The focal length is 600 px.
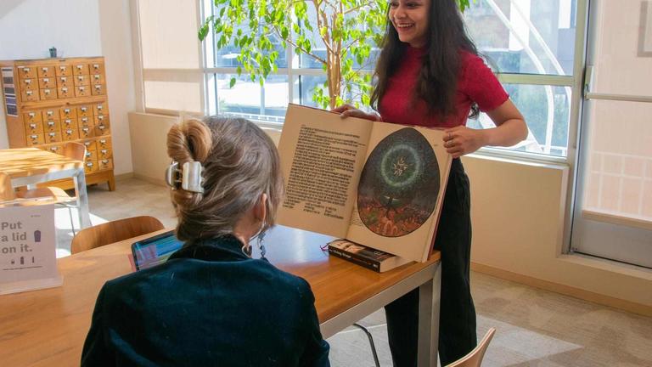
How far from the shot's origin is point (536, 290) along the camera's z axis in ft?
11.2

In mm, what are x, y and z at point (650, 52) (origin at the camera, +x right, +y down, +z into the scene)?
(1594, -644, 2953)

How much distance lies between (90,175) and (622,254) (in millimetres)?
4598

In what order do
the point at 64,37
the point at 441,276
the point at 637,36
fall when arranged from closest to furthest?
1. the point at 441,276
2. the point at 637,36
3. the point at 64,37

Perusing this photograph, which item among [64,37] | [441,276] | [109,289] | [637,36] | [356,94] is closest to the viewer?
[109,289]

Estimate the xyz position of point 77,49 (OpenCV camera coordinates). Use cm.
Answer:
(-239, -129, 578)

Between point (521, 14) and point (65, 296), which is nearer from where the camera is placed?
point (65, 296)

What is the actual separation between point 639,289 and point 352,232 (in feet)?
6.92

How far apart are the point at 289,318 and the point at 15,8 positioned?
533 cm

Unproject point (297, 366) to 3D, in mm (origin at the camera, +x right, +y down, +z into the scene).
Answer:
(-50, 322, 1058)

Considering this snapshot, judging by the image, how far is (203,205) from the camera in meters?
1.01

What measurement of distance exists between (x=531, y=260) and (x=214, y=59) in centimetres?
348

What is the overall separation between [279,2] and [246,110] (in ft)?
6.72

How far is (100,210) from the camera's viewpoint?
17.0 feet

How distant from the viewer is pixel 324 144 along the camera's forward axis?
1.69 metres

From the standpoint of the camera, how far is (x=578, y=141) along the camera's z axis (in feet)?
10.8

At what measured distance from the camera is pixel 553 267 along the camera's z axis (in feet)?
11.0

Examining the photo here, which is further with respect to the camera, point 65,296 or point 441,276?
point 441,276

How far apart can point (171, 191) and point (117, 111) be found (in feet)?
18.4

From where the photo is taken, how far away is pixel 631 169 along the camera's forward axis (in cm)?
312

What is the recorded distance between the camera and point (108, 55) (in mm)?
6082

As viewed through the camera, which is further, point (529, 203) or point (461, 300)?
point (529, 203)

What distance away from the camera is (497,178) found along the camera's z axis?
3.51 m
